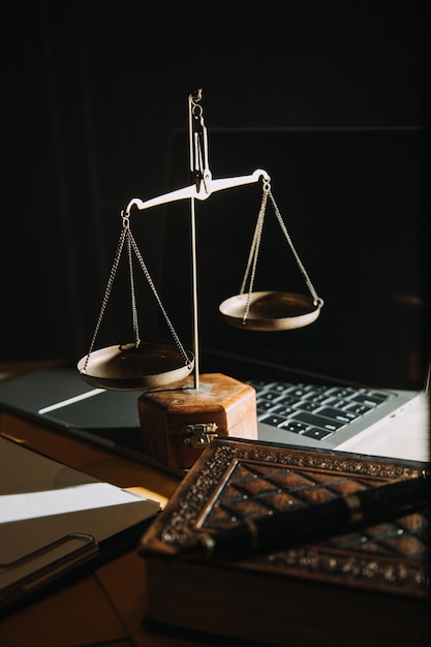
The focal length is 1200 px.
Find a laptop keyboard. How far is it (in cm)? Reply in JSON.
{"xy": [313, 406], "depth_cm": 105.7}
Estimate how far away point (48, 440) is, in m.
1.04
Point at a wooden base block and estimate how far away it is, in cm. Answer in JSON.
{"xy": [194, 417], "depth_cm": 94.1}
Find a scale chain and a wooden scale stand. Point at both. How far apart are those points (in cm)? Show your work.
Scale chain: at (134, 311), depth ≈ 93.3 cm
Wooden scale stand: at (174, 366), depth ≈ 92.8 cm
Gap in the image plane ≈ 5.2 cm
Depth gap = 93.3 - 92.8 = 0.5 cm
Total distance = sqrt(gap in the image plane^2 + depth gap^2) = sqrt(5.2^2 + 0.5^2) = 5.2 cm
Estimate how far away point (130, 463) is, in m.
0.99
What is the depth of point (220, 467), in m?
0.84
